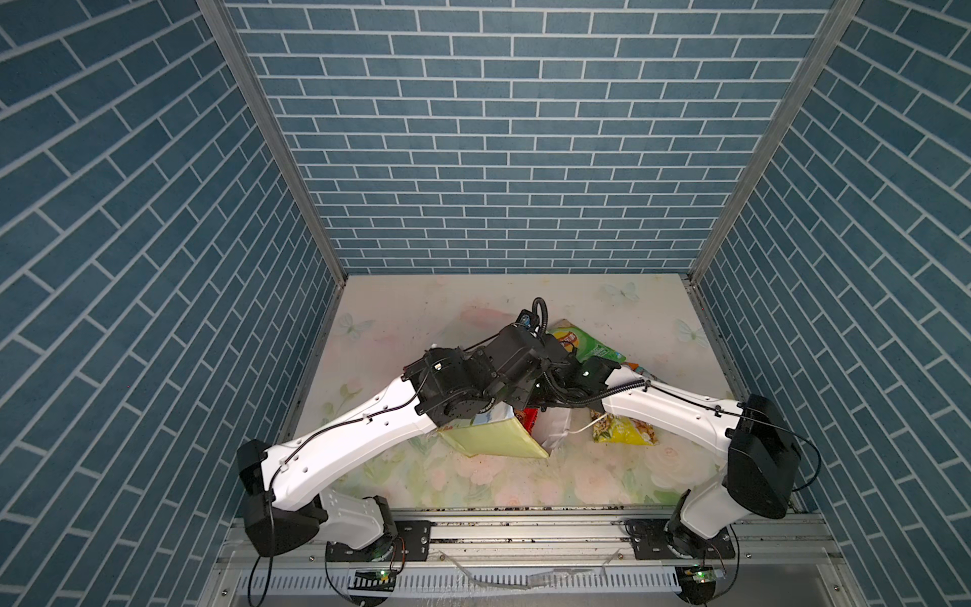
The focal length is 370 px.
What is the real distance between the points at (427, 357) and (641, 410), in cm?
31.6
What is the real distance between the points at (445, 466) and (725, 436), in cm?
60.6
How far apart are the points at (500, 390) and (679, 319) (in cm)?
84.4
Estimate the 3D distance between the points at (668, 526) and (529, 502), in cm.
27.5
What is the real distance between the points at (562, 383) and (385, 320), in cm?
67.5
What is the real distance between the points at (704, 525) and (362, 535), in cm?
56.0
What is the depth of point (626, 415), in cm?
57.0
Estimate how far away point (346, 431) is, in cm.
41.3
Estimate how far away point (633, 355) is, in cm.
104.9
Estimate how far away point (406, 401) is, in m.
0.414
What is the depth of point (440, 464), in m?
0.855
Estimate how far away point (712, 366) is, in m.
1.037
